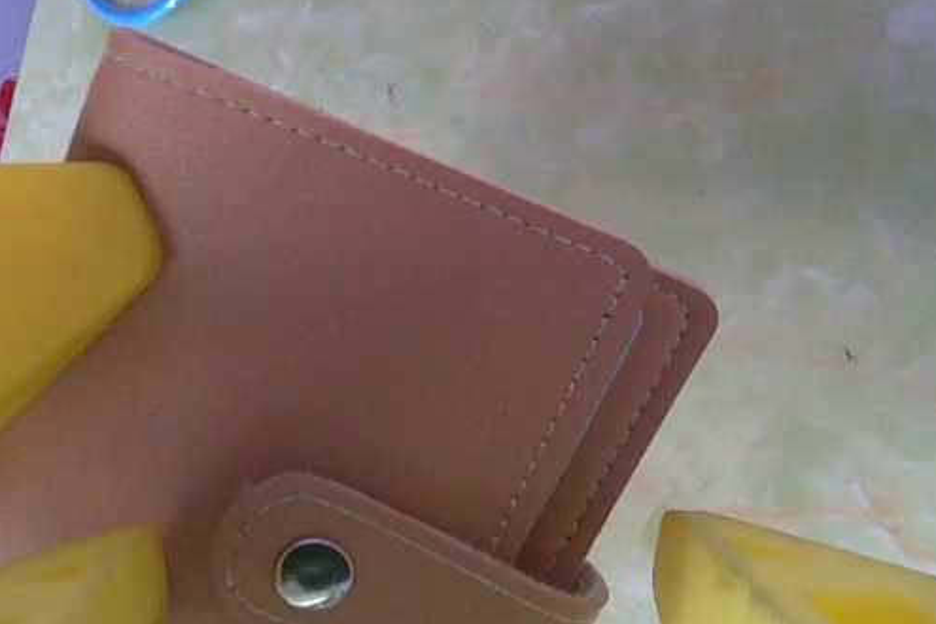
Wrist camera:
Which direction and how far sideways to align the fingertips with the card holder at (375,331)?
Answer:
left by 0.004 m
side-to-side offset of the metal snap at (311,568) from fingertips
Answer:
left by 0.012 m
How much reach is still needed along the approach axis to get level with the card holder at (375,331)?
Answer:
0.008 m
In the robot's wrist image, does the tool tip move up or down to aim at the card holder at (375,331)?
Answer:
up
